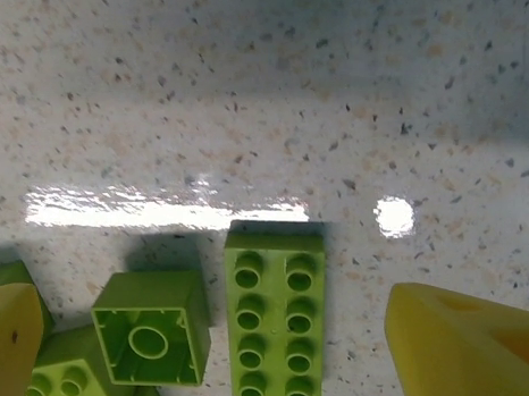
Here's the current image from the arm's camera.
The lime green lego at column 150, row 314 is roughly 0.04 m across.
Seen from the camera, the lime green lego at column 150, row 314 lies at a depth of 0.15 m.
